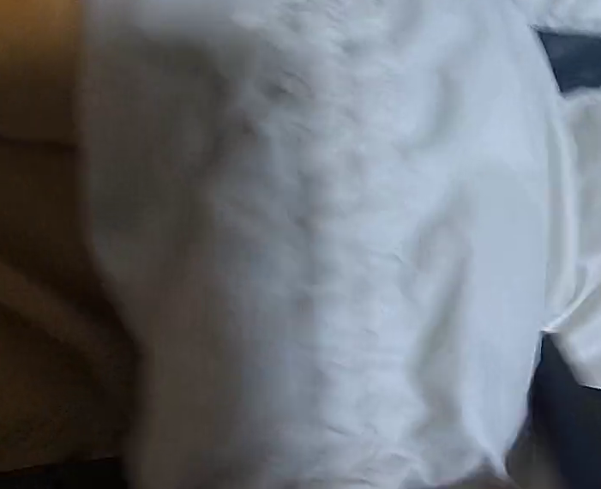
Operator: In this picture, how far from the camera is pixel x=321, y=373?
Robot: 7 cm
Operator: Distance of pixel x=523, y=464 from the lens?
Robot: 8 cm
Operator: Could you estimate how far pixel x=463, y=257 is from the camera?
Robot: 8 cm
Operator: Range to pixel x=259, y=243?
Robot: 7 cm
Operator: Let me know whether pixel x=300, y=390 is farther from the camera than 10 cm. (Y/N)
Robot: N
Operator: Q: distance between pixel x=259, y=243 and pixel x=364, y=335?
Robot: 2 cm
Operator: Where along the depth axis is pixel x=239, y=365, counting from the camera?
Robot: 7 cm
